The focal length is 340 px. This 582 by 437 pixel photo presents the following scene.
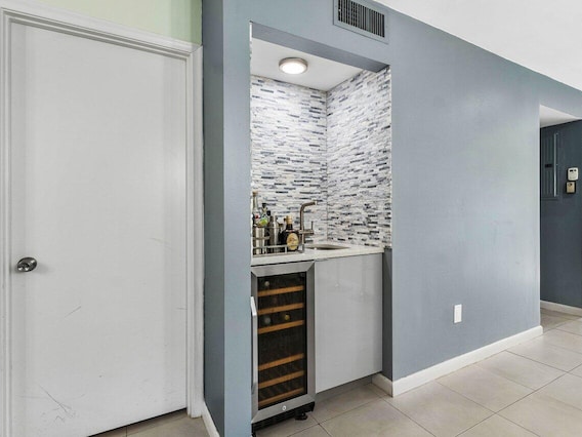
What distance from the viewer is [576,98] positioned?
3.46m

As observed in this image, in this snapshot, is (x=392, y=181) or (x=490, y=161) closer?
(x=392, y=181)

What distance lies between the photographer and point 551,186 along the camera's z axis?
3890 millimetres

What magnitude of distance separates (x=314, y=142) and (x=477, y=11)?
1412 millimetres

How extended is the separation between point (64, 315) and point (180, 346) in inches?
23.7

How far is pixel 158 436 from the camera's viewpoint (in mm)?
1801

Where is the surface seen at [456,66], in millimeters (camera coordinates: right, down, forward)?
(1234, -1132, 2495)

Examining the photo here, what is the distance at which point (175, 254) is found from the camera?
1.95 metres

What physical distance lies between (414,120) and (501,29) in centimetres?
95

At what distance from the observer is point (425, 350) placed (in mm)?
2323

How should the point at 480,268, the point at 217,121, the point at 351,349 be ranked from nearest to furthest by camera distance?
the point at 217,121, the point at 351,349, the point at 480,268

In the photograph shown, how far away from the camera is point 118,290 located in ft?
5.99

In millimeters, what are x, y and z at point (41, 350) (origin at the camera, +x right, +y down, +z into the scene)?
(-1191, 630, 1670)

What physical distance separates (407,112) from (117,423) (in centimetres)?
250

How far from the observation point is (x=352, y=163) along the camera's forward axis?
2.57m

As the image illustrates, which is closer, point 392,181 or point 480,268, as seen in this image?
point 392,181

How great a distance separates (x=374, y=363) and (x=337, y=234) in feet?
3.26

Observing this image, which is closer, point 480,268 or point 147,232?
point 147,232

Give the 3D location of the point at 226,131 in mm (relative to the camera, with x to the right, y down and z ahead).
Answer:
(-298, -406, 1608)

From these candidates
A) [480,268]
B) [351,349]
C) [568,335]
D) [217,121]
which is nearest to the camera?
[217,121]

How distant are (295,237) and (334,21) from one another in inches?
50.7

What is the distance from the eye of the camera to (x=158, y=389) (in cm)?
192

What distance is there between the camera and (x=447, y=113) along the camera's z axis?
2.44 metres
